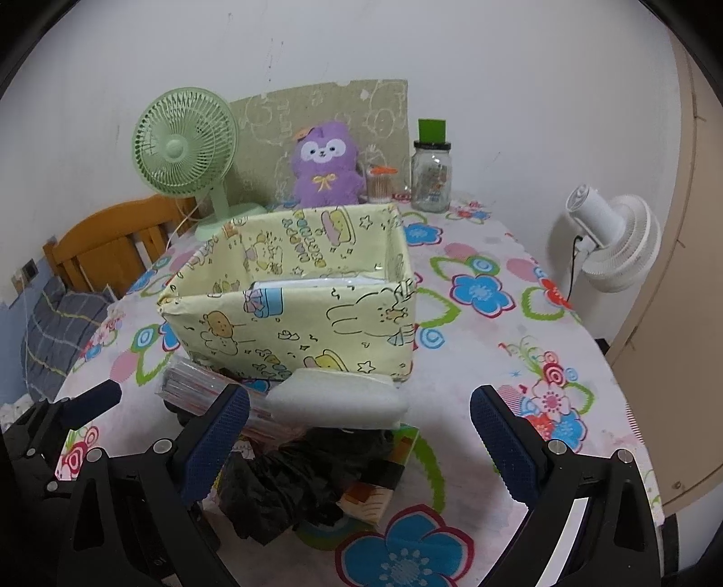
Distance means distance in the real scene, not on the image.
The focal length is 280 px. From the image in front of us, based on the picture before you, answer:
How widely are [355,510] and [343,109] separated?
67.0 centimetres

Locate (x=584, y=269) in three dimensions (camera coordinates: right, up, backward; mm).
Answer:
(584, 103, -541)

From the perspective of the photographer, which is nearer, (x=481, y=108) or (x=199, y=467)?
(x=199, y=467)

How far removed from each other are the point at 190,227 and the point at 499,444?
0.79 meters

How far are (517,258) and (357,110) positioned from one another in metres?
0.46

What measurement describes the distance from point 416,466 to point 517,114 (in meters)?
0.73

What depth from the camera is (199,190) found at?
42.7 cm

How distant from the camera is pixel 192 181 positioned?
0.40 meters

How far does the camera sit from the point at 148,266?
0.74 m

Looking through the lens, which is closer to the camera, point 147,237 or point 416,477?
point 416,477

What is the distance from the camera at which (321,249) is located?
1.003 ft

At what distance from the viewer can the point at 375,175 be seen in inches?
20.49

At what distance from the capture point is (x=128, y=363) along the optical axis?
255 millimetres

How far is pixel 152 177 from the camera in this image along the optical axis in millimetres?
369

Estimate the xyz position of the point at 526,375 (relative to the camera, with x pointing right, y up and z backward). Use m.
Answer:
(0.151, -0.059, -0.214)

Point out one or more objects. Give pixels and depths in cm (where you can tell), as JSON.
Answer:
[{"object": "white fan", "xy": [610, 244]}, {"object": "cotton-swab holder", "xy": [380, 183], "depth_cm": 53.4}]

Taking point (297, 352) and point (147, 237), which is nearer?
point (297, 352)

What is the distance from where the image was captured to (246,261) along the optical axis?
314 mm
